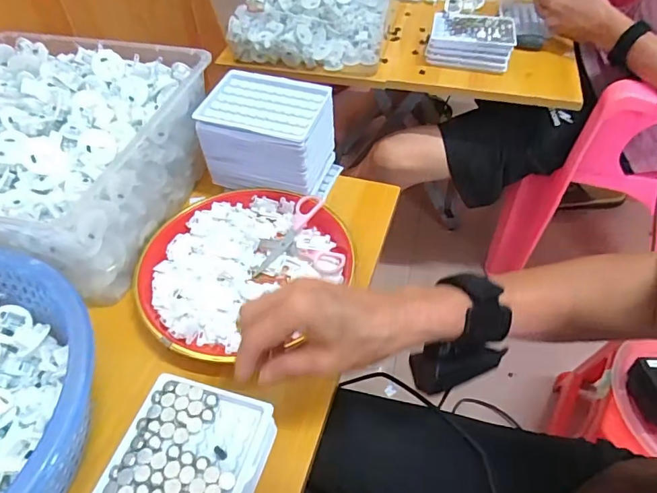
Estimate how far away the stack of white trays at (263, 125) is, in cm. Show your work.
Edges: (196, 132), (334, 132)
Actual size parallel to the image plane ≈ 16.4 cm
Size in the image = 334 - 196 = 138 px
Focal length ≈ 470 px
Depth = focal length * actual size / size in the image = 470 * 16.4 / 138 = 55.9 cm
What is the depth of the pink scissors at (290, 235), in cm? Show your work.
Edges: (327, 193), (252, 273)
Actual size parallel to the image plane ≈ 12.1 cm
Size in the image = sqrt((327 - 252)^2 + (273 - 193)^2) = 110 px
Depth = focal length * actual size / size in the image = 470 * 12.1 / 110 = 51.7 cm
